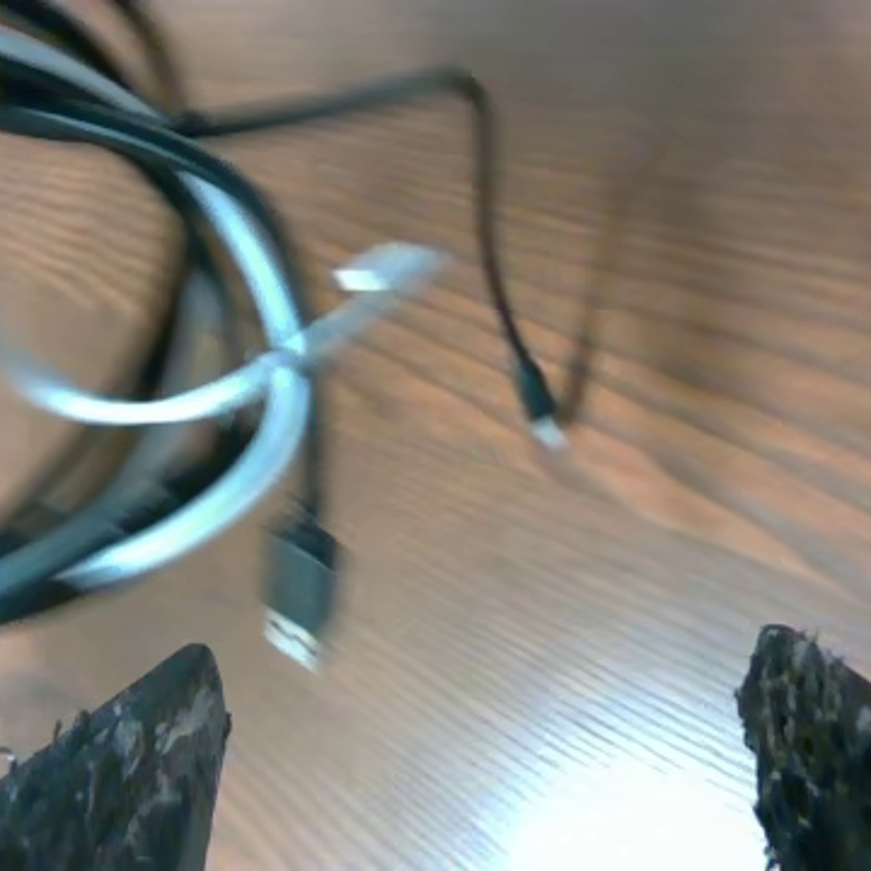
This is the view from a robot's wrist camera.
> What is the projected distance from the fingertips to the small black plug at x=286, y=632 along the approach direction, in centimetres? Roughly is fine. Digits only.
18
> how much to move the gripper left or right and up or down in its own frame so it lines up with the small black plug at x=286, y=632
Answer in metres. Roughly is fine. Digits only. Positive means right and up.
(-0.07, -0.13)
